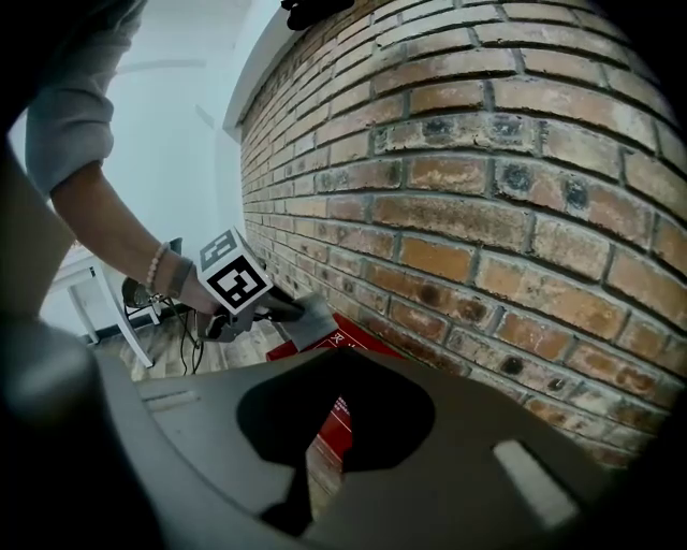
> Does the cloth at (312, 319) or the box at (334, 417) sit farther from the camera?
The more distant is the cloth.
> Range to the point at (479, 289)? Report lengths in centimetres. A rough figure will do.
Depth: 18 centimetres.
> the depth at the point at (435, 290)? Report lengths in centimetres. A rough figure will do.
23 centimetres.
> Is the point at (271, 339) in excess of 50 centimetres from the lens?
Yep
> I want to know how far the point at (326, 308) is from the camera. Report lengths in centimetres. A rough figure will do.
Somewhere near 32 centimetres.
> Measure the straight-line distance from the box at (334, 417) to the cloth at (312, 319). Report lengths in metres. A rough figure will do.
My estimate is 0.18 metres.
